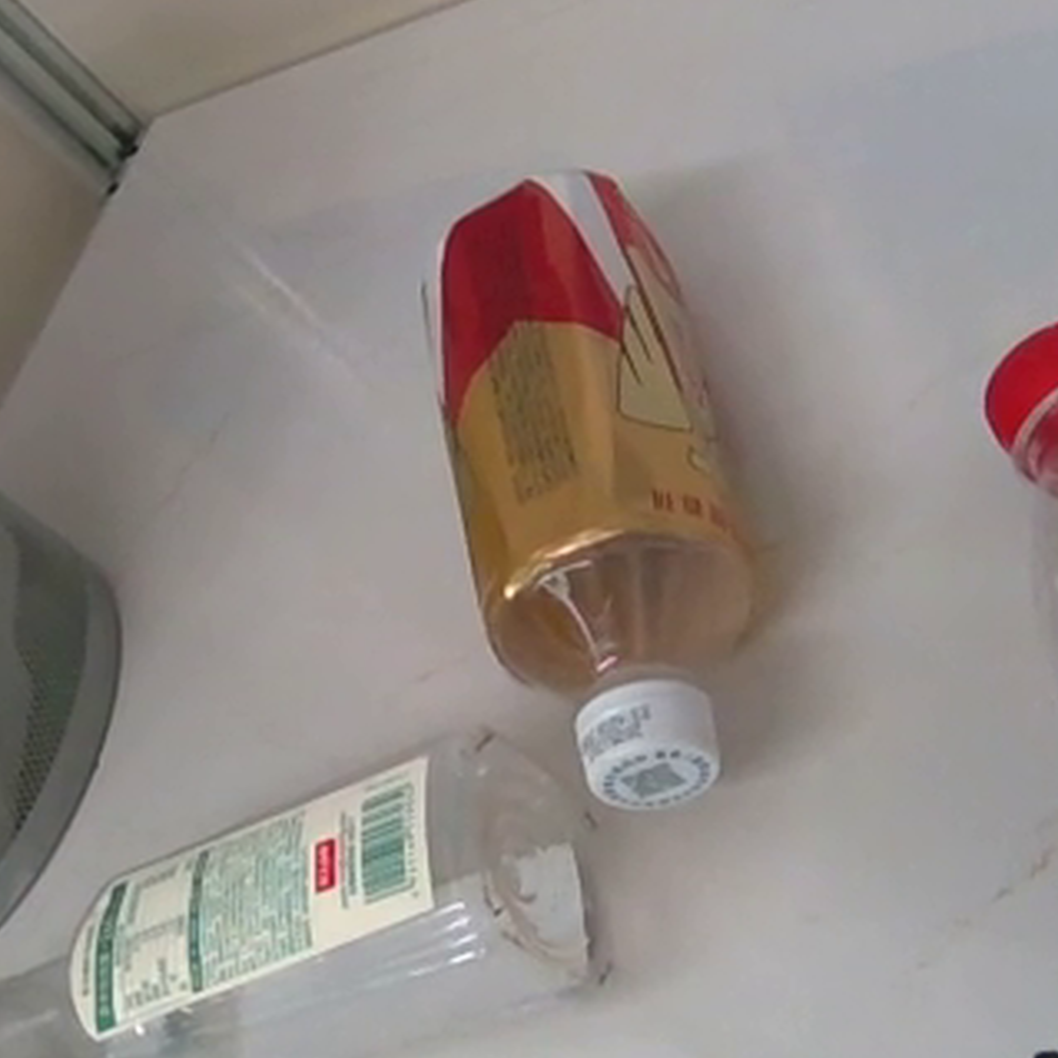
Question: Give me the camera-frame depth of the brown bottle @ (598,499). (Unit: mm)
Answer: 298 millimeters

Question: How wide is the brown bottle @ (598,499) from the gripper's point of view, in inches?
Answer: 2.4 inches

